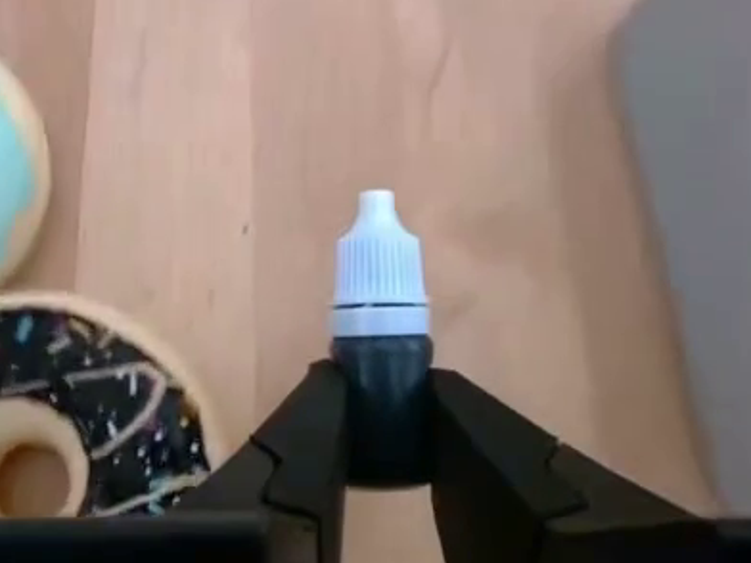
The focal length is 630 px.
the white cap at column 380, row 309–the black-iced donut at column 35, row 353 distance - 0.07 m.
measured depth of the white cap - 0.10 m.
